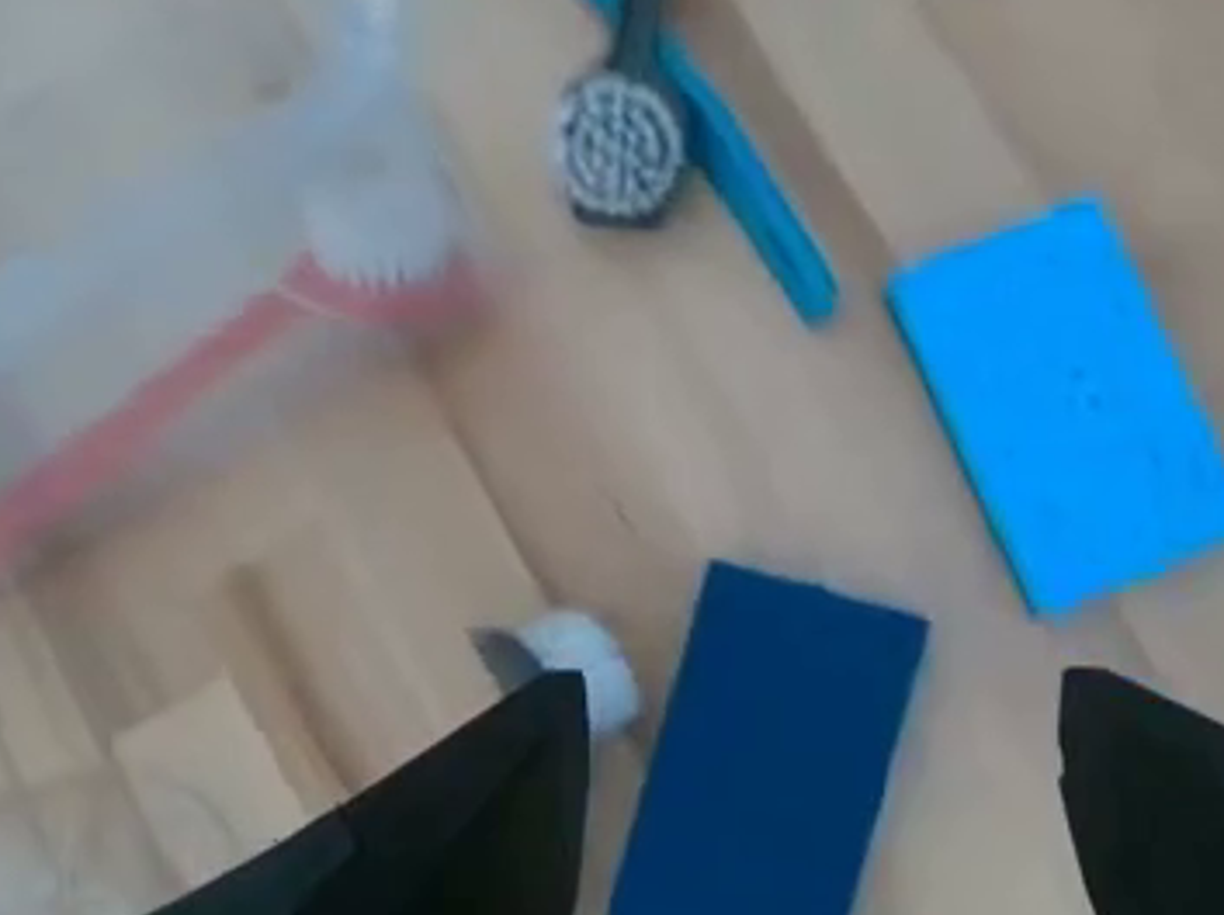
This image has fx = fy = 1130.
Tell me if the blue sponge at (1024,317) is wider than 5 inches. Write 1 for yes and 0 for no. 0
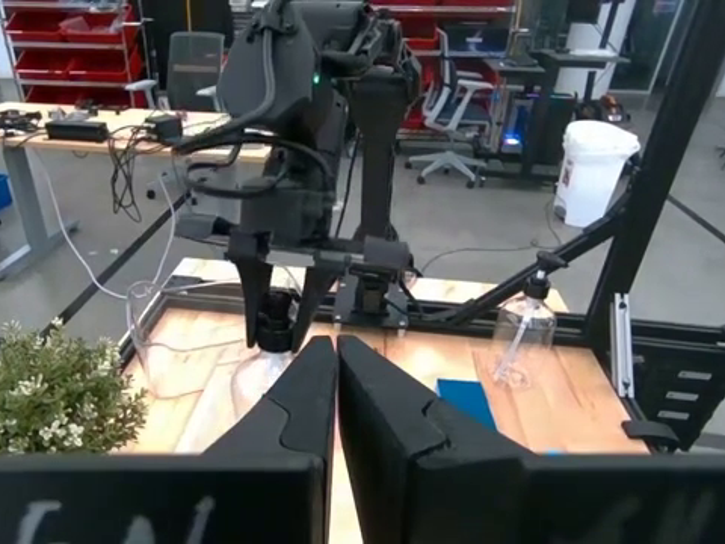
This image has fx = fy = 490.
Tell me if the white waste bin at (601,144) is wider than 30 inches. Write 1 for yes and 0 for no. 0
